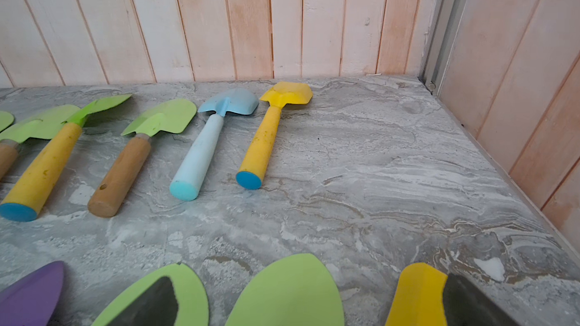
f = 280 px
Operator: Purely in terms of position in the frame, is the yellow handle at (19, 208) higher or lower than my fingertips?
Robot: Higher.
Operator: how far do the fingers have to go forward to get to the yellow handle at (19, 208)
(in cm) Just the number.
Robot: 11.7
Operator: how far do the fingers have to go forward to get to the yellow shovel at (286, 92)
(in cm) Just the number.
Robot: 28.9
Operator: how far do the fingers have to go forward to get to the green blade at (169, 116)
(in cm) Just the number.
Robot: 25.2
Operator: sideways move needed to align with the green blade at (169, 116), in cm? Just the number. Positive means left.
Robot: 17.9
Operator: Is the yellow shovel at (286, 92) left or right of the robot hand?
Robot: left
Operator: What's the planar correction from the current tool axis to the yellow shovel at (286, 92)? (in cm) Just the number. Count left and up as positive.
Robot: [3.9, -3.1]
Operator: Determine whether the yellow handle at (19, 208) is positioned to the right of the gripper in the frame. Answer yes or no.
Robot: No.
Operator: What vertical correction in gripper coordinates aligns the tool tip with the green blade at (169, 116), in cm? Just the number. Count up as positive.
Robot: -4.8
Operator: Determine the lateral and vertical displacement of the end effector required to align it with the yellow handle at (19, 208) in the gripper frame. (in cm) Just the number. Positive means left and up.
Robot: [24.6, -6.8]
